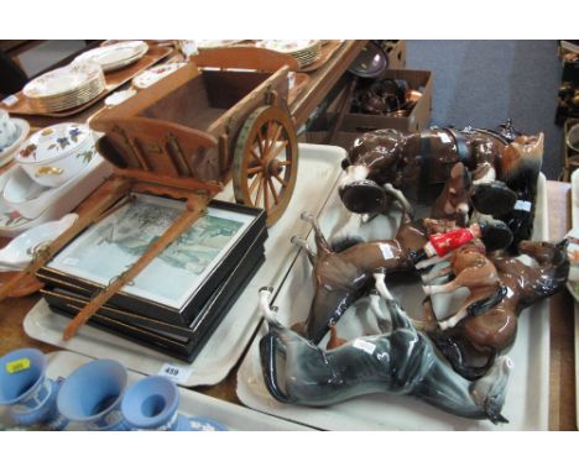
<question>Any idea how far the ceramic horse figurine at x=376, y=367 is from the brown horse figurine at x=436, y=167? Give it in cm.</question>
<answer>about 31.3 cm</answer>
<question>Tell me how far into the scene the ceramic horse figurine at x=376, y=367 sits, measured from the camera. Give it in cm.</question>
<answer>about 67.2 cm</answer>
